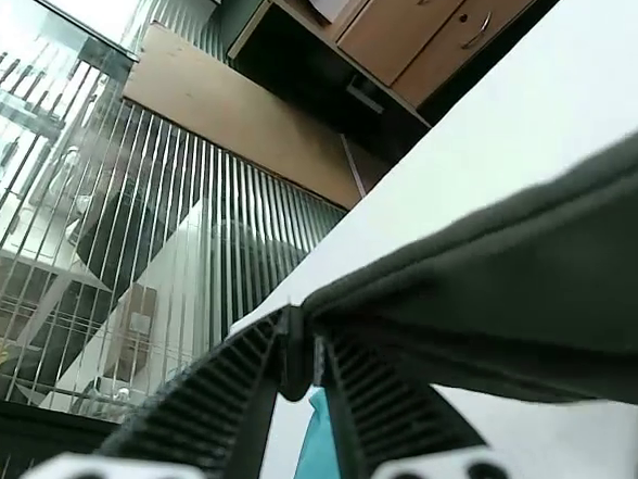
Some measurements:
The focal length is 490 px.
Prompt: At what distance from the camera does the point at 241,354 appear? (in centimetres)
Response: Around 10.7 centimeters

Prompt: Could you estimate how far the point at 382,449 is from the camera? (in centimetres)
Response: Around 8.2 centimeters

Prompt: Depth to the point at 424,89, please. (in centimetres)
Response: Around 175.4 centimeters

Prompt: distance from camera to the point at 190,436? (in centimetres)
Response: Around 8.5 centimeters

Prompt: The point at 190,436 to the point at 382,449, how far? (in centimetres)
Response: Around 3.3 centimeters

